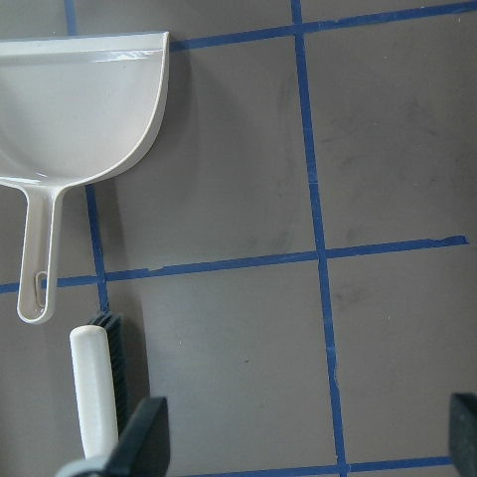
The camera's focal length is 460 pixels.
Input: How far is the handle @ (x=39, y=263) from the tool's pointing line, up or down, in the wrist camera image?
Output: 0.7 centimetres up in the wrist view.
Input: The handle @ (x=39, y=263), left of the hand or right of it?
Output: Left, as far as I can tell.
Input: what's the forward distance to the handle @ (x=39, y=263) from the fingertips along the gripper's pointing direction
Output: 28.7 centimetres in the pointing direction.
